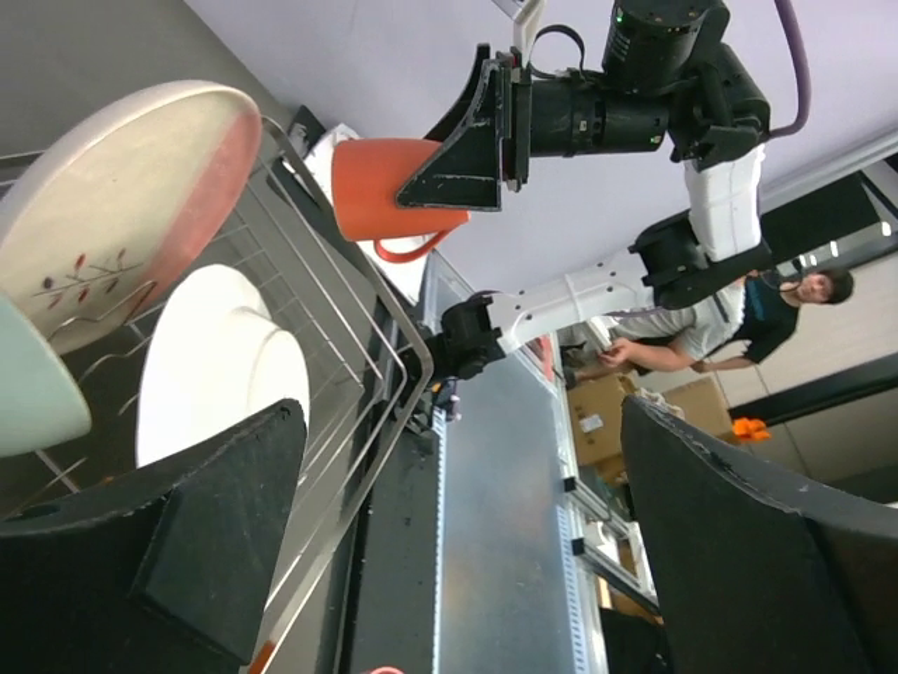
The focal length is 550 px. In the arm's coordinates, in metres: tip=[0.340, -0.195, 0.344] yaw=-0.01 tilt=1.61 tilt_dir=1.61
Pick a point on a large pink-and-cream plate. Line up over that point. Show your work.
Large pink-and-cream plate: pixel (110, 216)
Spot straight below the gripper: left of the image
Gap right in the image ≈ -0.083 m (measured in the arm's xy plane; from this camera angle, the point appears right of the landing spot)
Gap up in the image ≈ 0.170 m
Image right, in the arm's axes = (cos(yaw), sin(yaw)) = (cos(-0.01), sin(-0.01)) = (1.000, -0.010)
Image up, in the arm's axes = (-sin(yaw), cos(yaw)) = (0.010, 1.000)
Move = gap right * image right + gap up * image up = -0.083 * (1.000, -0.010) + 0.170 * (0.010, 1.000) = (-0.081, 0.171) m
New position = tip + move = (0.340, -0.195) + (-0.081, 0.171) = (0.259, -0.024) m
Distance to move = sqrt((-0.081)^2 + 0.171^2) = 0.189 m
Lined up before moving (within 0.02 m)? 0.189 >= 0.02, so no
